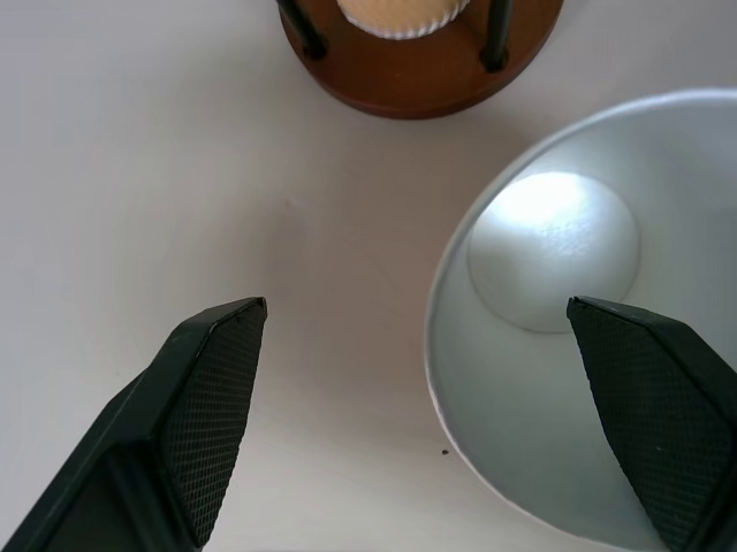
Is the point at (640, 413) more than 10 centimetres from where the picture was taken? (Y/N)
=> N
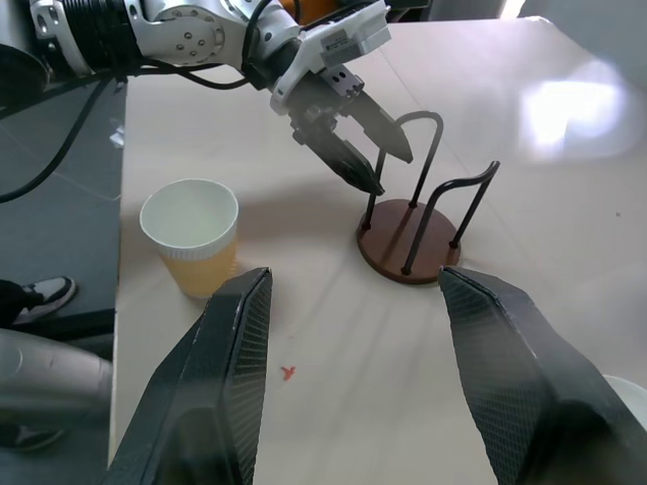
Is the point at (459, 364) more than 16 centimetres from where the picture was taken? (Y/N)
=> N
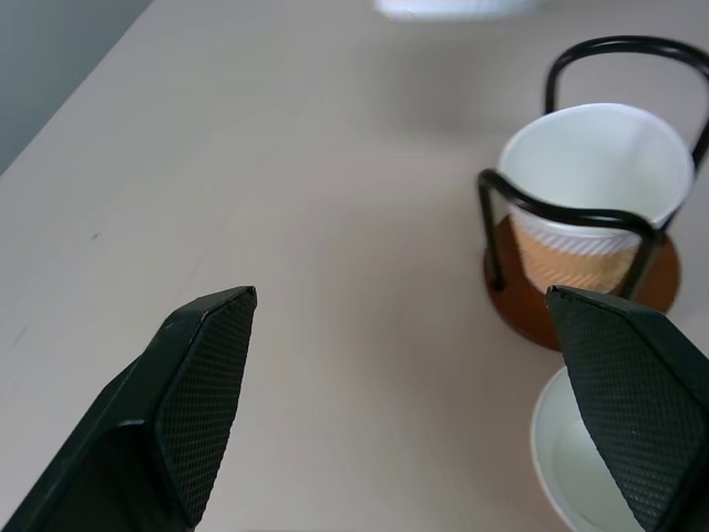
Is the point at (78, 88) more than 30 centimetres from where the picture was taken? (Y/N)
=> Y
